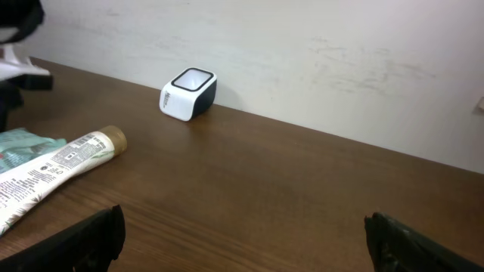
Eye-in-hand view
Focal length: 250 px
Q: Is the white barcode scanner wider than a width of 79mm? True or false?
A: True.
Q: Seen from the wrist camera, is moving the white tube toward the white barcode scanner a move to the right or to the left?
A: Right.
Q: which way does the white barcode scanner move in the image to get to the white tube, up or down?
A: Down.
